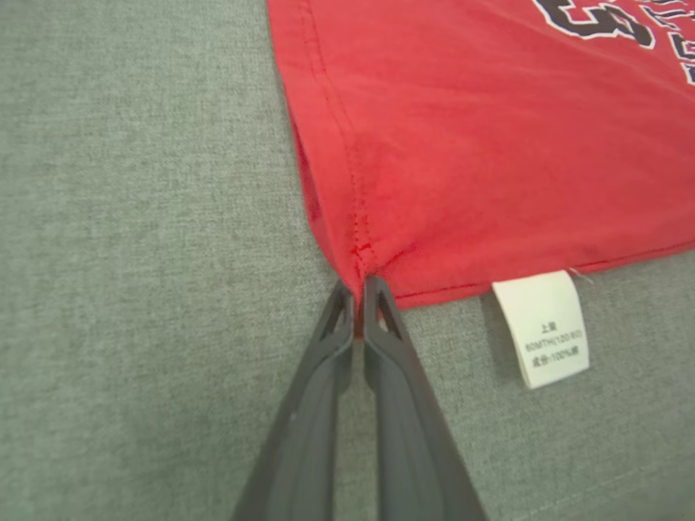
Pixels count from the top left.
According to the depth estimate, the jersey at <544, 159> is 0.137 meters from the camera.
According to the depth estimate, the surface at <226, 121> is 0.116 meters from the camera.
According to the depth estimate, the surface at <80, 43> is 0.119 meters from the camera.
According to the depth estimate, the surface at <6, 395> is 0.076 meters from the camera.
